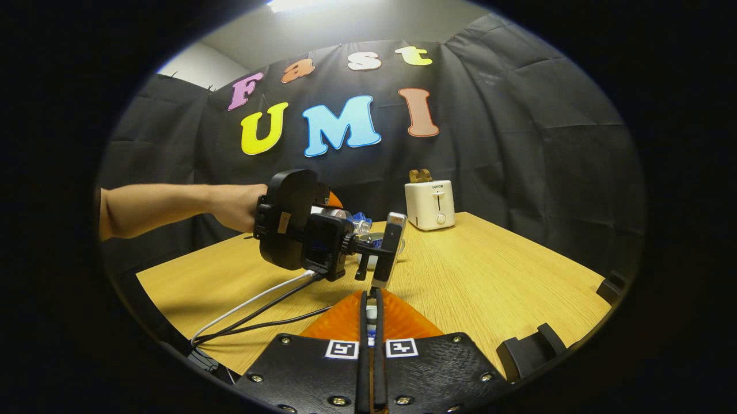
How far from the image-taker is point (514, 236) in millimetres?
357

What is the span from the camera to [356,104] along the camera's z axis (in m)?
0.734

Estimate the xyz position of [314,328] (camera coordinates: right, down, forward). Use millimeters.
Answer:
(-32, 76, 82)

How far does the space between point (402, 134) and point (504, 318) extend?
0.802 meters

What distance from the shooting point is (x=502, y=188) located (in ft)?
2.060

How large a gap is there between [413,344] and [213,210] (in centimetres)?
25.1

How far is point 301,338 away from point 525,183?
0.801 m

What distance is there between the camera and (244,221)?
0.182 meters

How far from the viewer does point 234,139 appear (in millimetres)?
758

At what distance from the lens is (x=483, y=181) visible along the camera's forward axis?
69.2cm

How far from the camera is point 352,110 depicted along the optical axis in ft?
2.417

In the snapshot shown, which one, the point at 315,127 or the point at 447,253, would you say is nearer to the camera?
the point at 447,253

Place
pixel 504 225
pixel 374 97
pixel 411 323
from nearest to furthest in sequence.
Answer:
pixel 411 323 → pixel 504 225 → pixel 374 97

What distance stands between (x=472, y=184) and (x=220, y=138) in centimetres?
139.9

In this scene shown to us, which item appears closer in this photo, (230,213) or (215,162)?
(230,213)

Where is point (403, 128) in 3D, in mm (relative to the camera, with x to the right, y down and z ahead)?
(152, -418, 738)

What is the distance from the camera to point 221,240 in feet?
2.547

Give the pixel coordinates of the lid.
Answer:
[372, 313]
